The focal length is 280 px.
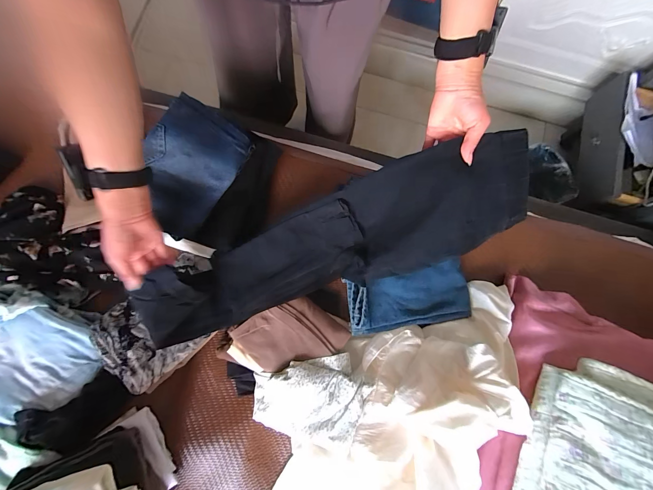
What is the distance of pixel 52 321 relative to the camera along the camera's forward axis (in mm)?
528

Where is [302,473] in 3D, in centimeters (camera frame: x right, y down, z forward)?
(-4.5, 42.7, 52.1)

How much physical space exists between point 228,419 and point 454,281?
53.4 centimetres

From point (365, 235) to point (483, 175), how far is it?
8.61 inches

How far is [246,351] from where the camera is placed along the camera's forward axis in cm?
53.1

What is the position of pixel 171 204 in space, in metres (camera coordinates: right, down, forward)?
(-0.284, -0.074, 0.513)

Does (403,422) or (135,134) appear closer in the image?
(135,134)

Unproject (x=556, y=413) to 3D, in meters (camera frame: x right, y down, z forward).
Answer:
(0.369, 0.270, 0.448)

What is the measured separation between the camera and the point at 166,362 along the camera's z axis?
0.547m

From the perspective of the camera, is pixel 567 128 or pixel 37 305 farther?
pixel 567 128

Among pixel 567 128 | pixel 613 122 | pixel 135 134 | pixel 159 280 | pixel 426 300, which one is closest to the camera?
pixel 135 134

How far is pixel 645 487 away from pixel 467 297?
1.097 ft

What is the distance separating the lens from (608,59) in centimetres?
83.7

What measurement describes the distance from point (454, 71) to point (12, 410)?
2.983ft

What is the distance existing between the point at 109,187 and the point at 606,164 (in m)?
1.095

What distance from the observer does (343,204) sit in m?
0.507

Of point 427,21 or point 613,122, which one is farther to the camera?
point 427,21

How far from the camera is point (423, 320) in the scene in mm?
561

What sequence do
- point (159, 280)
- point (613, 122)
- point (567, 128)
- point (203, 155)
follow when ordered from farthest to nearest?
point (567, 128), point (613, 122), point (203, 155), point (159, 280)

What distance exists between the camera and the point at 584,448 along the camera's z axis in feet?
1.358

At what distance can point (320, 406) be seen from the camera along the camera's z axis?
51.2cm

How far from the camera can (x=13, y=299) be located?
1.695 feet

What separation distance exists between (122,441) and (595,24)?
1484 mm
